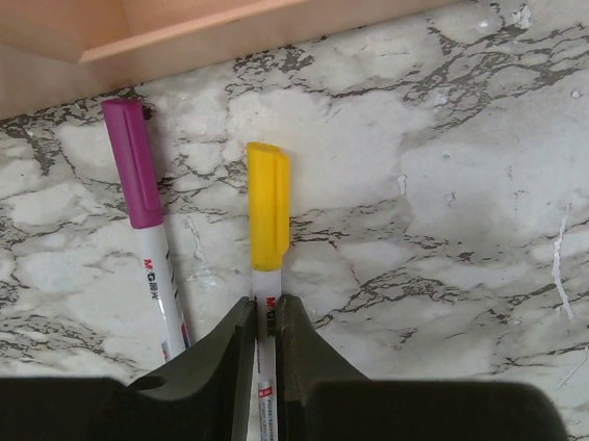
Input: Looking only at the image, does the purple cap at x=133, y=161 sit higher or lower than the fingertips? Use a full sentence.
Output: In the image, the purple cap at x=133, y=161 appears higher than the fingertips.
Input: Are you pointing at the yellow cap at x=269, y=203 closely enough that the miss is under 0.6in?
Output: no
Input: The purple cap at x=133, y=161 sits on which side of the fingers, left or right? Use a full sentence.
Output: Relative to the end effector, the purple cap at x=133, y=161 falls on the left.
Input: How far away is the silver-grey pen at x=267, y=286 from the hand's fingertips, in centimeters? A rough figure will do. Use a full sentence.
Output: Right now, the silver-grey pen at x=267, y=286 is 1cm from the gripper tips.
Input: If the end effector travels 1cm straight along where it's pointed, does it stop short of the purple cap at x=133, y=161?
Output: yes
